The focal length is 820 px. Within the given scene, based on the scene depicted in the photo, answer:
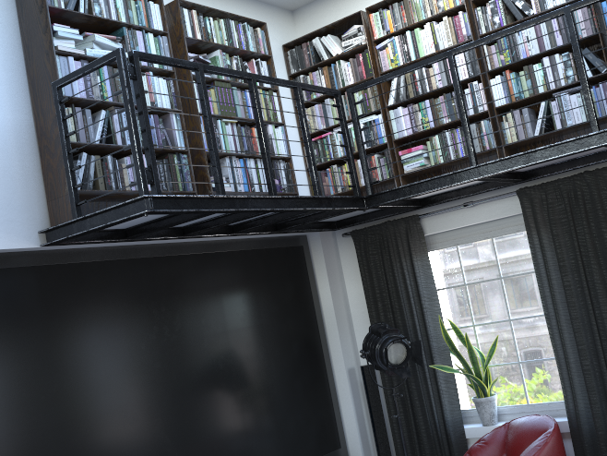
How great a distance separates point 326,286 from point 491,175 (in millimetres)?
2139

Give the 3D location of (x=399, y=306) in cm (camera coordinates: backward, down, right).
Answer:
(-694, 66, 81)

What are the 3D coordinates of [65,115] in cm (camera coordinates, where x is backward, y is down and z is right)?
(-473, -65, -139)

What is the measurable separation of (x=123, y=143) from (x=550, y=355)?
3.66m

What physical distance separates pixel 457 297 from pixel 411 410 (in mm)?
1015

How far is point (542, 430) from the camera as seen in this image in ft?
19.1

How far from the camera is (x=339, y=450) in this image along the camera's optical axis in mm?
6965

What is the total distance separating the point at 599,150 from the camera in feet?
19.3

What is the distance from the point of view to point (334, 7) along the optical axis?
736 cm

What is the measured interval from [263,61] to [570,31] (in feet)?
8.15

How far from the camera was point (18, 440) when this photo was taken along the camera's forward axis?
4605mm

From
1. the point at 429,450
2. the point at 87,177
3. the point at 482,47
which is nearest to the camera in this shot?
the point at 87,177

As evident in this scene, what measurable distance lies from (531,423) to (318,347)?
74.8 inches

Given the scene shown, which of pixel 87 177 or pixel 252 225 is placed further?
pixel 252 225

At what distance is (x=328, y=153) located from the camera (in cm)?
711

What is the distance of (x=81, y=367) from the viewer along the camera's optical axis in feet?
16.6

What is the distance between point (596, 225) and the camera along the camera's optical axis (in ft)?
19.6

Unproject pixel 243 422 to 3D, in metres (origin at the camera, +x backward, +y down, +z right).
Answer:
(-6.10, 1.45, -0.45)

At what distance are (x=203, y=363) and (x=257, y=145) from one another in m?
1.72

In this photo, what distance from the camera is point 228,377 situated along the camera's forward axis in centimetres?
608

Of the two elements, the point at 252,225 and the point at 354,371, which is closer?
the point at 252,225

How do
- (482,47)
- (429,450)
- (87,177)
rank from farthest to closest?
(429,450)
(482,47)
(87,177)

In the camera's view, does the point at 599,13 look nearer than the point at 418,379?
Yes
